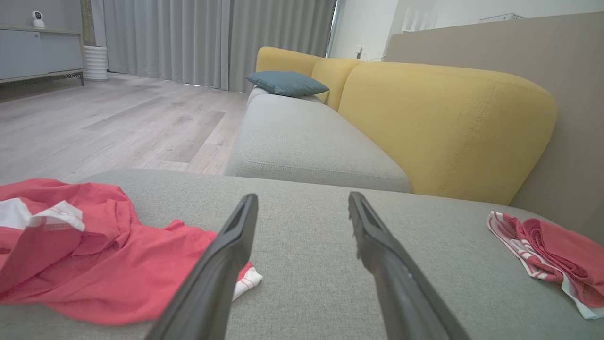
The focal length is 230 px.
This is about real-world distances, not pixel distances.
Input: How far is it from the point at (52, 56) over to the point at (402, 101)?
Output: 2.77 metres
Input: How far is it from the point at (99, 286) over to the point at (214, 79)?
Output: 3.70 metres
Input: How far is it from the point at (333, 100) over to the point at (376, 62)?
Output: 0.45 metres
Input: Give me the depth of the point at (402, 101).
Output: 0.89 metres
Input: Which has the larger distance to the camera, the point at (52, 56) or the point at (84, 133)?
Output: The point at (52, 56)
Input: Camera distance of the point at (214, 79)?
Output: 3.34 metres
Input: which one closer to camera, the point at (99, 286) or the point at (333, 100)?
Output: The point at (99, 286)
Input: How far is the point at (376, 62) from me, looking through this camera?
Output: 1.32 metres
